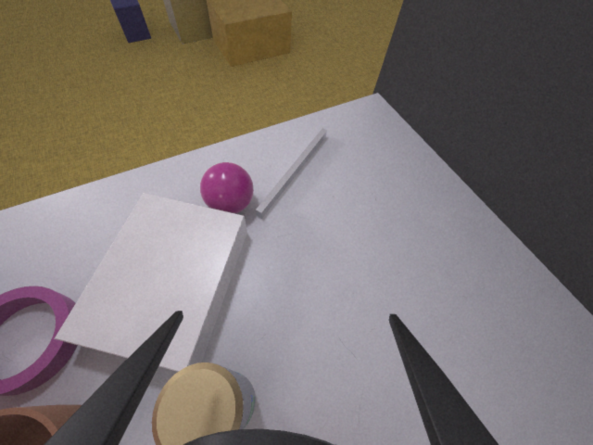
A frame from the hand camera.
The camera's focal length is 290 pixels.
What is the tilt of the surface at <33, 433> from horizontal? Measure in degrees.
approx. 0°
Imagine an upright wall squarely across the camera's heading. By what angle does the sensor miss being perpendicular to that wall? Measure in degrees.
approx. 30°
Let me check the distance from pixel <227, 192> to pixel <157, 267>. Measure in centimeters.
approx. 11.1 centimeters
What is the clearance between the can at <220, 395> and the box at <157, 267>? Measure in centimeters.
approx. 1.5 centimeters
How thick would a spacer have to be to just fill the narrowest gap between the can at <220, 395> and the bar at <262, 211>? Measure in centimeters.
approx. 18.5 centimeters
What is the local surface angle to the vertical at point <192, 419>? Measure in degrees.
approx. 90°
